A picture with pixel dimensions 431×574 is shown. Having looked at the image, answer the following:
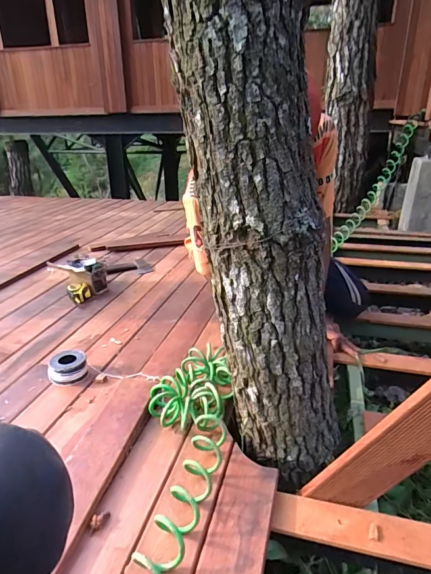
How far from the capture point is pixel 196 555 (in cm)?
54.9

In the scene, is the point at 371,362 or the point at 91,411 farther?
the point at 371,362

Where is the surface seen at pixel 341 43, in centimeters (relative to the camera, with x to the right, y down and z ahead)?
(72.7, -141.0, 224.0)

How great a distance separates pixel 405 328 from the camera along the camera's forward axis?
1236mm

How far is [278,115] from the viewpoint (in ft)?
1.667

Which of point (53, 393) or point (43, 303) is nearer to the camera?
point (53, 393)

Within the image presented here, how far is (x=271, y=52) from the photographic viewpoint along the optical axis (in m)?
0.484

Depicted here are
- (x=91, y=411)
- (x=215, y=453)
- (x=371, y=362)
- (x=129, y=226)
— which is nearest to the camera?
(x=215, y=453)

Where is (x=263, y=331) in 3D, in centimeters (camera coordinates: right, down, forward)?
(7.7, 7.2, 62.4)

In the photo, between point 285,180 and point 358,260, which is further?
point 358,260

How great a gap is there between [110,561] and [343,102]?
100.91 inches

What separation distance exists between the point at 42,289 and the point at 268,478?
1117mm

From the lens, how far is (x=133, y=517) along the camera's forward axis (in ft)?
1.970

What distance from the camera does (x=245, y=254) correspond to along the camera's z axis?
1.882 feet

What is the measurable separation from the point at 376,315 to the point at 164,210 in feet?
5.677

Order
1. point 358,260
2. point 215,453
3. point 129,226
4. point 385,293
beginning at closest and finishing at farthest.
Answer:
1. point 215,453
2. point 385,293
3. point 358,260
4. point 129,226

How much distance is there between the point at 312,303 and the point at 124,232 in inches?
68.57

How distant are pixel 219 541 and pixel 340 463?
21.5 cm

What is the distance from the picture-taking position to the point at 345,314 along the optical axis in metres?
1.215

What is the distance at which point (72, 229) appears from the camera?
225.3 cm

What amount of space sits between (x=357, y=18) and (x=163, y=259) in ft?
5.695

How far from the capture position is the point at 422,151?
2.370 m

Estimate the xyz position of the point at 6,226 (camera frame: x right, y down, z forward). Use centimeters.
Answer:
(-124.6, -35.8, 230.8)
